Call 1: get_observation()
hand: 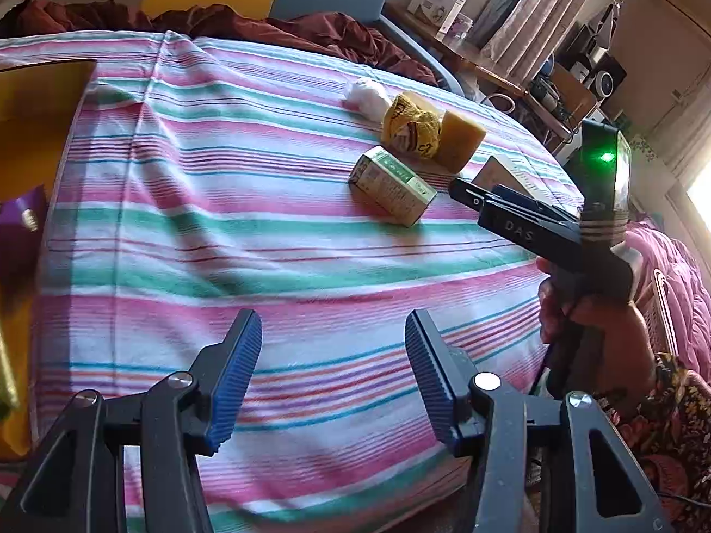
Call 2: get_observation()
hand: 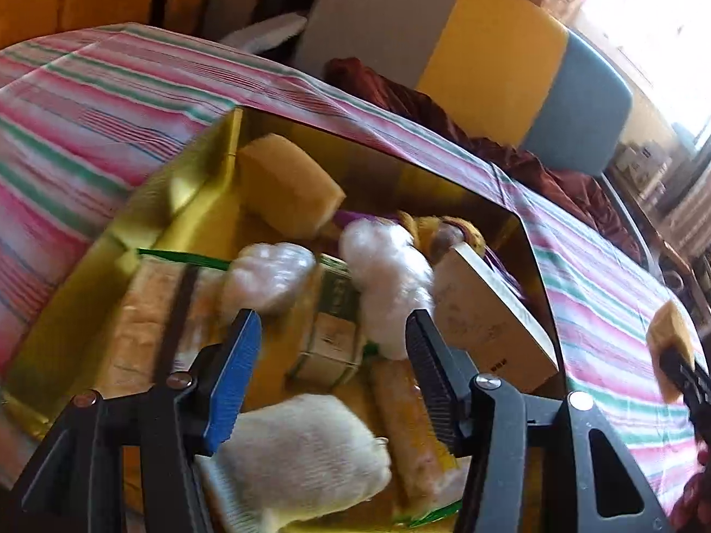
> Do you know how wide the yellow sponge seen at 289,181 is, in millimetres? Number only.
78
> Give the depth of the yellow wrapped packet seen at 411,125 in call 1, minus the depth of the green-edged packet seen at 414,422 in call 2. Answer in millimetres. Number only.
203
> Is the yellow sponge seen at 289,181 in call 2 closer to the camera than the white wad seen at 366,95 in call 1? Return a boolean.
True
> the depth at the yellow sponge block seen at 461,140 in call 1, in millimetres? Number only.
372
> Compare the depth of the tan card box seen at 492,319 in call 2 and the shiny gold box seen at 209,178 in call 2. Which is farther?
shiny gold box
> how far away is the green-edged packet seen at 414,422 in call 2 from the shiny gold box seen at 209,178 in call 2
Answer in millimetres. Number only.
224
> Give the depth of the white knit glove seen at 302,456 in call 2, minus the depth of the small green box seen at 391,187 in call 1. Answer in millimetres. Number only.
-179
